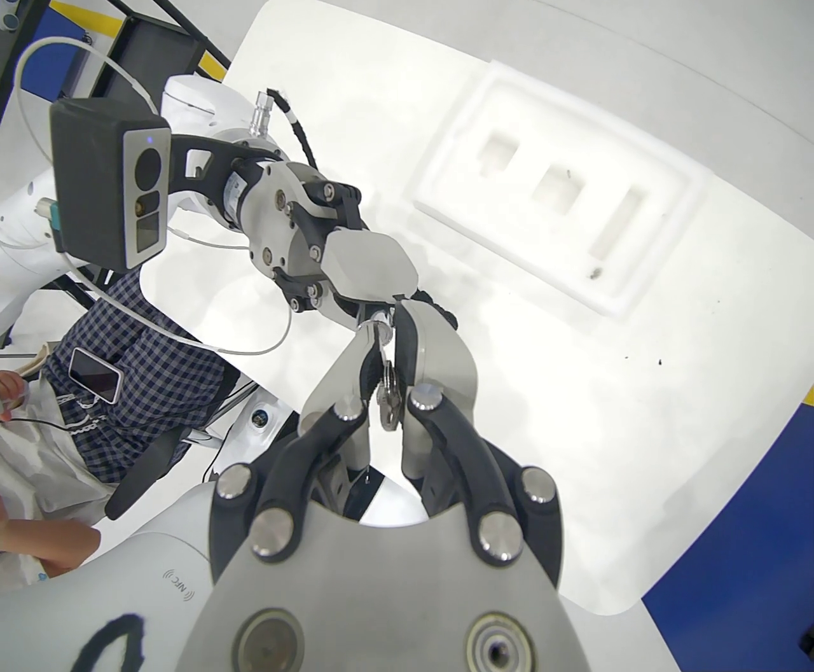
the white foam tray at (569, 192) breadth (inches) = 9
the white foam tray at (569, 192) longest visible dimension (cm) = 32
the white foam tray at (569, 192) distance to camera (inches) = 15
